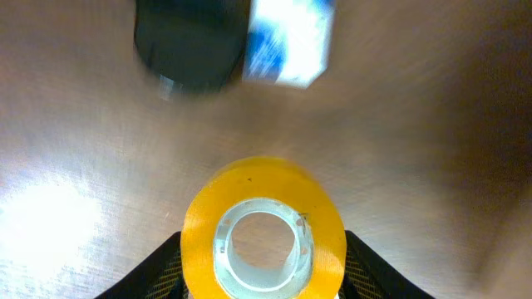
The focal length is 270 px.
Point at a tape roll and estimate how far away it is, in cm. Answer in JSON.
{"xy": [261, 185], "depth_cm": 8.0}
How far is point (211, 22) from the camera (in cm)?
11.4
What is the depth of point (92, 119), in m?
0.14
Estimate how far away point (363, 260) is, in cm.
7.1
